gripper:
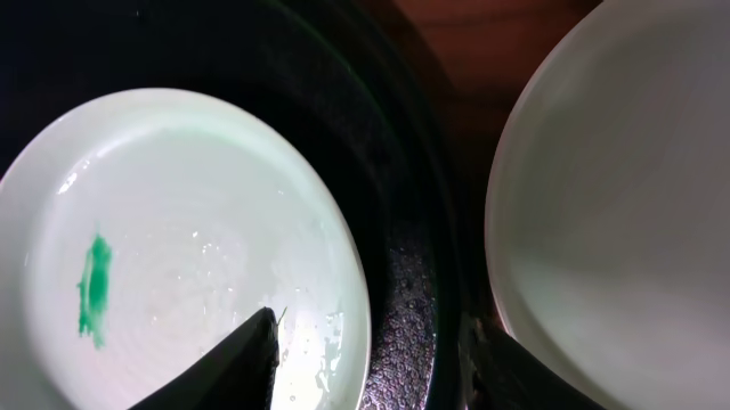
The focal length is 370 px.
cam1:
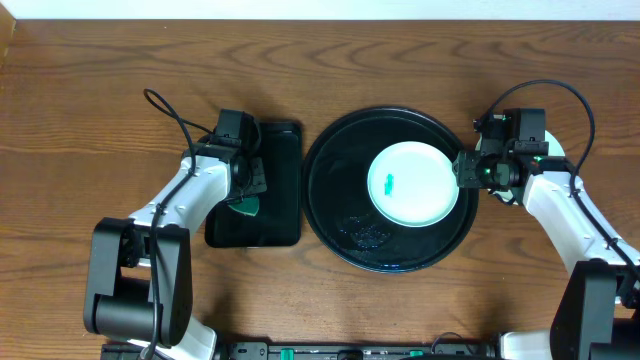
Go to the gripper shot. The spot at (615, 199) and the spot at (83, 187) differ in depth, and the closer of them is the spot at (615, 199).
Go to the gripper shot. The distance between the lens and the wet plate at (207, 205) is 16.6 centimetres.
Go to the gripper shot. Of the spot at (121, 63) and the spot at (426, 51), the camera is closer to the spot at (426, 51).
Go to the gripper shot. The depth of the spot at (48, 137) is 16.4 centimetres.
